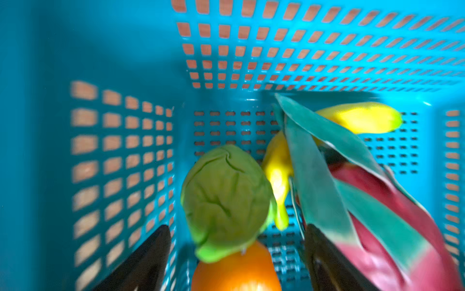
Input: Sweeping your eyes across from the right edge, would the red-pink dragon fruit at column 377, row 214 be seen after or before the midpoint?
Output: before
Input: After rotating the image 360 degrees, is the orange at column 236, row 269 on the left or right of the red-pink dragon fruit at column 377, row 214?
Output: left
